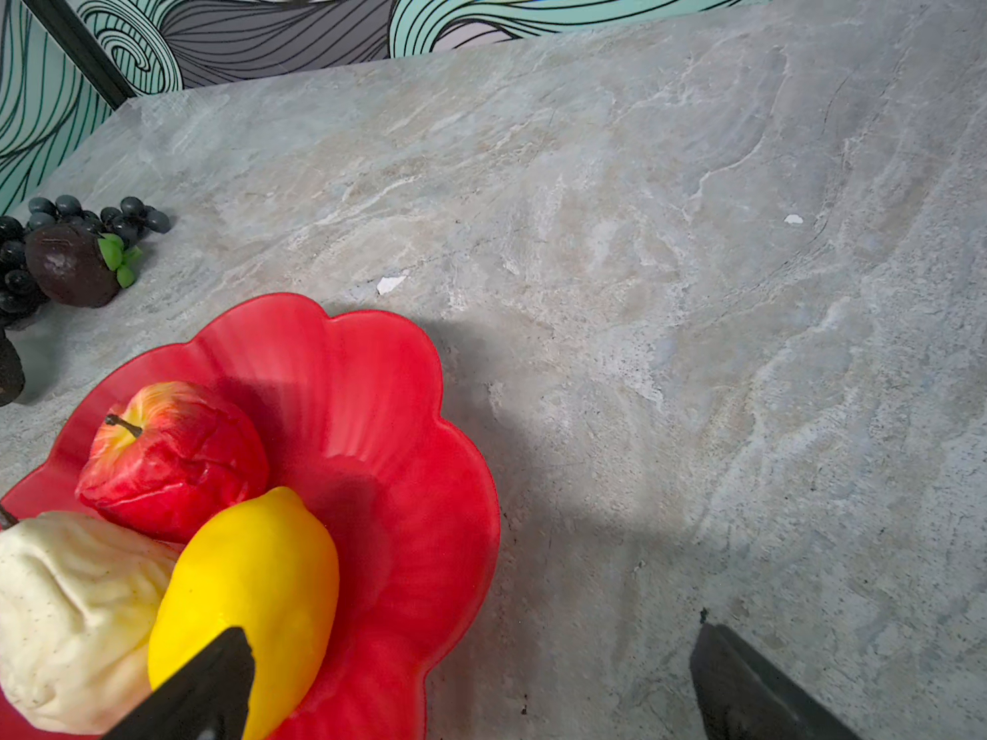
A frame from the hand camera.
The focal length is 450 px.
Which side of the image would the red scalloped fruit bowl seen at (335, 385) move toward on its way to the red apple, the left or the right?
Left

Would a 3 in advance along the gripper axis leave the fingertips short of the level of the red apple? Answer yes or no.
Yes

